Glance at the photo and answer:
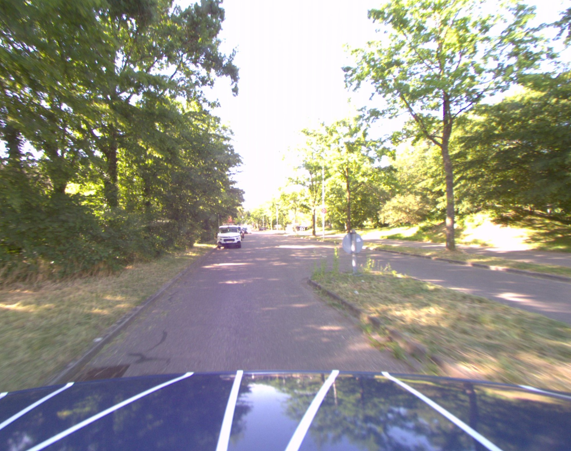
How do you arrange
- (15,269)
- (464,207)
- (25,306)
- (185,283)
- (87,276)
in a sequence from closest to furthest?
(25,306) < (15,269) < (87,276) < (185,283) < (464,207)

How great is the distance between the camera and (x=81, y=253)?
6.63 metres

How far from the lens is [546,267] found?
11.5 metres

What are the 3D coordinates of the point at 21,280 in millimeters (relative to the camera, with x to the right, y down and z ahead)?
(-6325, 1308, 5770)

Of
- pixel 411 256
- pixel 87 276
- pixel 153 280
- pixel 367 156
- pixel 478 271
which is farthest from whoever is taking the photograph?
pixel 367 156

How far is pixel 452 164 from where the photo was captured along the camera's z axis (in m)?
14.5

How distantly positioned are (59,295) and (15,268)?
1.31m

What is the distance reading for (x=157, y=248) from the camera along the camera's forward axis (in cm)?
1226

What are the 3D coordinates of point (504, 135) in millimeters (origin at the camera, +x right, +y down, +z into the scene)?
(9715, -4084, 14850)

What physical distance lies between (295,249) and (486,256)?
9820 mm

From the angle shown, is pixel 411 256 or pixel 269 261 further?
pixel 411 256

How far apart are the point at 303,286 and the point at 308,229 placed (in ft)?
191

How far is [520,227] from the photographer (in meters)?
20.5

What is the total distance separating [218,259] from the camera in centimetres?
1449

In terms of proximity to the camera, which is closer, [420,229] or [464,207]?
[464,207]

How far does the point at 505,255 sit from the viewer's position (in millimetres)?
15316

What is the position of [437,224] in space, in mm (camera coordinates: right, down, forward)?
(13134, -57, 28004)

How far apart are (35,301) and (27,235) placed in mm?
1625

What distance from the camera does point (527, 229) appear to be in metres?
20.2

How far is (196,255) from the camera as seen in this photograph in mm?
15120

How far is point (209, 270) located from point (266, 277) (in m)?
2.98

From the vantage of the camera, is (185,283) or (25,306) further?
(185,283)

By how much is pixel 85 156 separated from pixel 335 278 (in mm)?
7011
